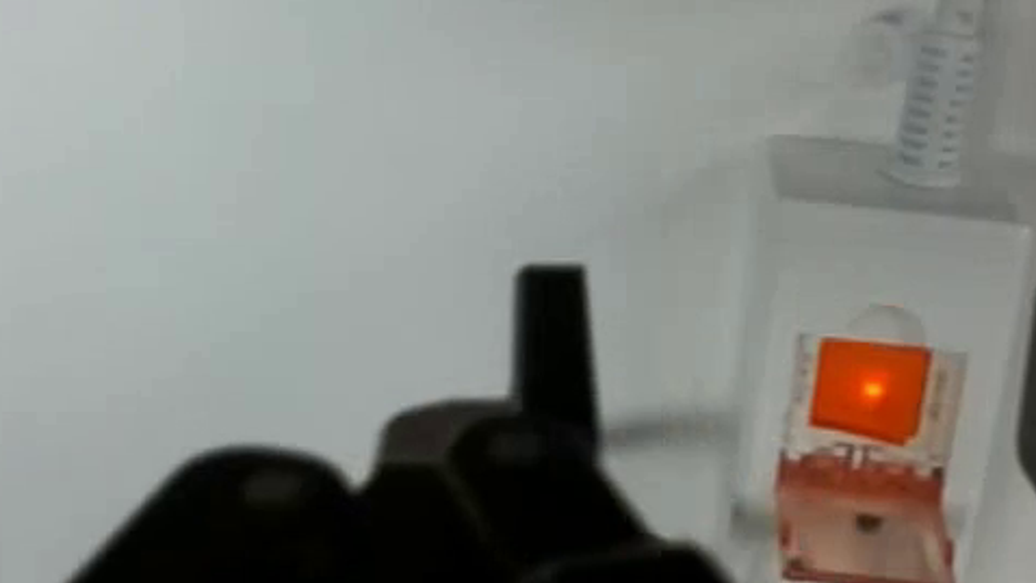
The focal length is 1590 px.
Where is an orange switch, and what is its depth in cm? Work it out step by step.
Pixel: (863, 373)
Opposite edges: (813, 383), (924, 398)
Span in pixels = sqrt((924 - 813)^2 + (398 - 383)^2) = 112 px
Physical span ≈ 2.2 cm
Depth = focal length * physical span / span in pixels = 1590 * 2.2 / 112 = 31.2 cm
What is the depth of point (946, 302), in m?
0.308
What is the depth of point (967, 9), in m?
0.307
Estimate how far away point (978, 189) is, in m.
0.313
